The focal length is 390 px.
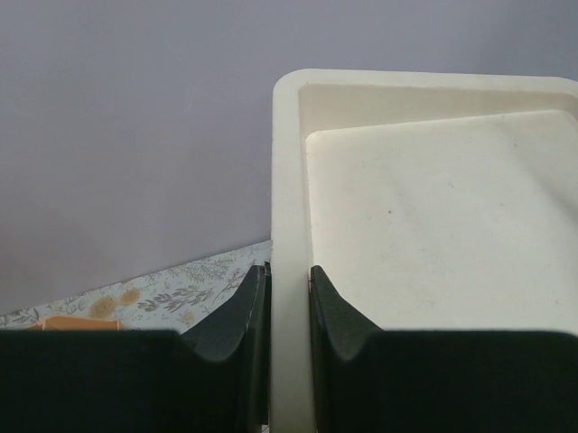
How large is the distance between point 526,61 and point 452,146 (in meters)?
0.38

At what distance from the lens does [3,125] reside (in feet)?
1.29

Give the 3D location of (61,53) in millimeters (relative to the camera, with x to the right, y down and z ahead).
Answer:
(-211, -152, 364)

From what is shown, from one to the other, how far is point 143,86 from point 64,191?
16.5 centimetres

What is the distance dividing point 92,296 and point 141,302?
86 mm

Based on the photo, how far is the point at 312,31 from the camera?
400 millimetres

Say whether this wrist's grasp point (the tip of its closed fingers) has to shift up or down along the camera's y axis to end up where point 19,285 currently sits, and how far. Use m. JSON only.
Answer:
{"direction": "down", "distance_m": 0.075}

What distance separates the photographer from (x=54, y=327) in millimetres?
435

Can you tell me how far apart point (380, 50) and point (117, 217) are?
1.239 ft

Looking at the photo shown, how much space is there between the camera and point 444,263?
0.17m

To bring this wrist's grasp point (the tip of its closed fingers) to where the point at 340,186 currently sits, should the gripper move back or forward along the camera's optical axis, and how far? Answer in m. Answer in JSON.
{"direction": "forward", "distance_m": 0.043}

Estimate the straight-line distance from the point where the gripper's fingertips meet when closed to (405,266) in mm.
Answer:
55

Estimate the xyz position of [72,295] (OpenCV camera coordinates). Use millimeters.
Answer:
(-319, 117, 574)

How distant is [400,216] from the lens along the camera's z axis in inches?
7.26

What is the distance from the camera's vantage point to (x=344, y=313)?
0.308ft

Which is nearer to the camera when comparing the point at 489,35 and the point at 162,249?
the point at 489,35

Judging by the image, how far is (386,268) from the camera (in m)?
0.17

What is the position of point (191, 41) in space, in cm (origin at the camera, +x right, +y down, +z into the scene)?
(-9.5, -17.1, 38.1)

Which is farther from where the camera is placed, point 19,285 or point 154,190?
point 19,285

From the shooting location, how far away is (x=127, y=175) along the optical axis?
1.520 feet

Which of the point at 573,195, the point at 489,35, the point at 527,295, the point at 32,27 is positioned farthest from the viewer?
the point at 489,35

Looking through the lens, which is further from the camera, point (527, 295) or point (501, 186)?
point (501, 186)

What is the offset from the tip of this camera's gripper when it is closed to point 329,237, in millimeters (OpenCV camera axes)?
(17, -11, 27)

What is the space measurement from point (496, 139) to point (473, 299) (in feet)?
0.32

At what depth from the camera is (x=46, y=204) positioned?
1.523 feet

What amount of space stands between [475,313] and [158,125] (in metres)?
0.38

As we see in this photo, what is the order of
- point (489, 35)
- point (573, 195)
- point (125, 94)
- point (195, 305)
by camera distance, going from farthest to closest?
point (195, 305) > point (489, 35) > point (125, 94) > point (573, 195)
